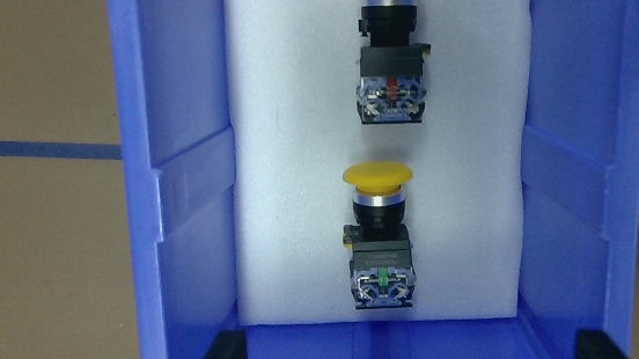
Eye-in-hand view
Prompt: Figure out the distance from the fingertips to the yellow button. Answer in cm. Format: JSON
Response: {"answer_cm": 13.2}

